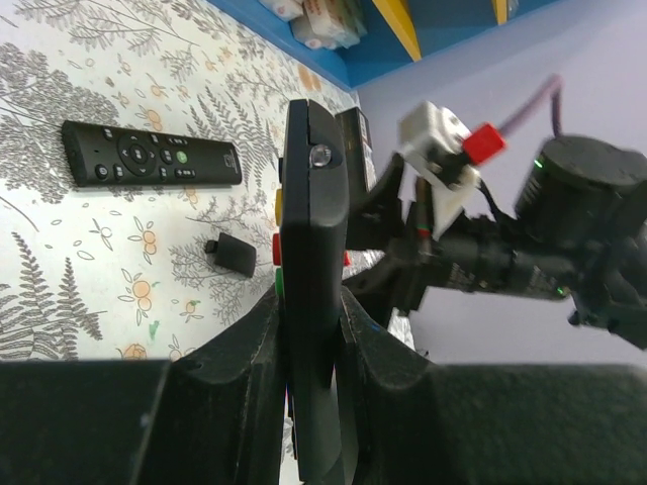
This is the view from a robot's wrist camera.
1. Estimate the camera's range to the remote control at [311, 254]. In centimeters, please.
7.5 cm
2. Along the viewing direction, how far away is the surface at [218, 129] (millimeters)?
364 mm
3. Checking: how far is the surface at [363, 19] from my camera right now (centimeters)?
66.5 cm
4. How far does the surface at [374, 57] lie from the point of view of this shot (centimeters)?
69.3 cm
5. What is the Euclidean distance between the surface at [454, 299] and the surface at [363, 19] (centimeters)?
53.2 cm
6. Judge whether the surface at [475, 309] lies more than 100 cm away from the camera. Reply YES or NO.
NO
